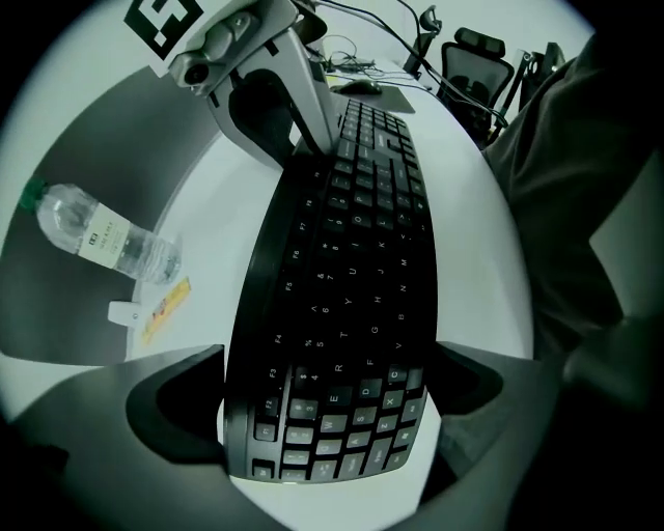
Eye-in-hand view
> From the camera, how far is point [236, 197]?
Approximately 19.3 cm.
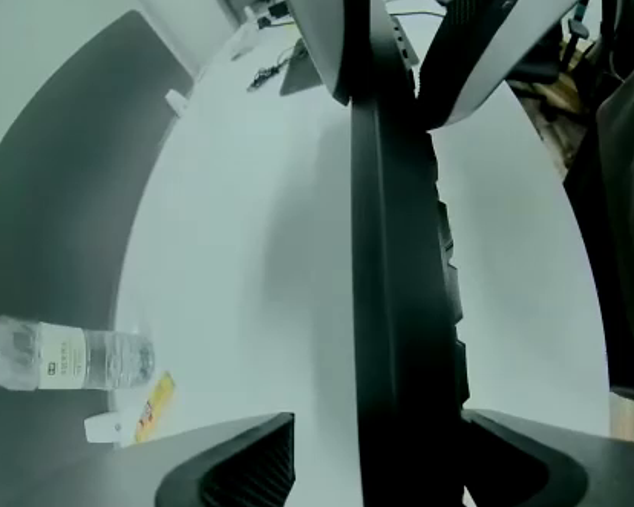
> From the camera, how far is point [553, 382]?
Approximately 9.3 cm.
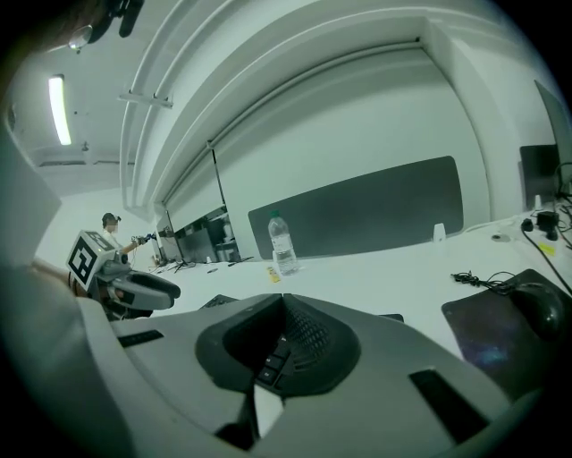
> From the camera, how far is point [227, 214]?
Approximately 110.3 cm.
